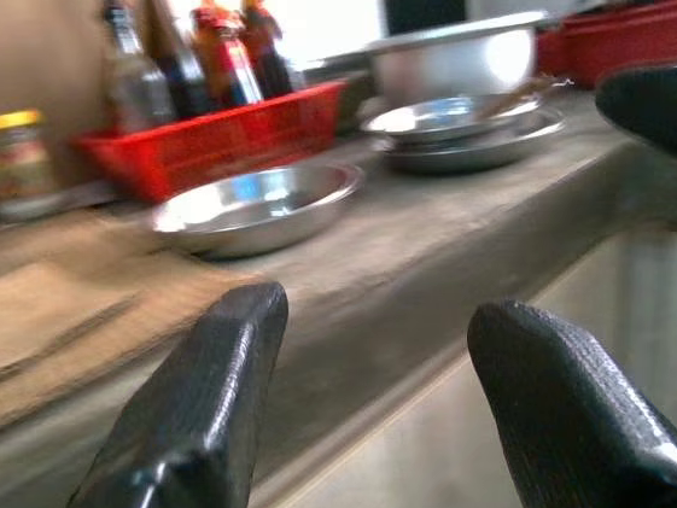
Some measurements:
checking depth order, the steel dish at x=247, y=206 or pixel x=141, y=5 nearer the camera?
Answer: Of the steel dish at x=247, y=206 and pixel x=141, y=5, the lower depth value goes to the steel dish at x=247, y=206.
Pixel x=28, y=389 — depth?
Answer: Looking through the camera, pixel x=28, y=389 is about 22.4 centimetres away.
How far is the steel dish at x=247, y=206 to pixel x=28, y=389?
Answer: Measured point to point, the steel dish at x=247, y=206 and pixel x=28, y=389 are 24.9 centimetres apart.
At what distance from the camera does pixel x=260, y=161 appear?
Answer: In camera coordinates, pixel x=260, y=161 has a depth of 60.8 centimetres.
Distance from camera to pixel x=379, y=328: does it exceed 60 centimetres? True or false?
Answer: false
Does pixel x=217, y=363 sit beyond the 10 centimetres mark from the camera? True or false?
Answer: false
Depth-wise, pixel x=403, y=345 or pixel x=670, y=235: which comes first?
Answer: In this photo, of pixel x=403, y=345 and pixel x=670, y=235, the one closer to the camera is pixel x=403, y=345.
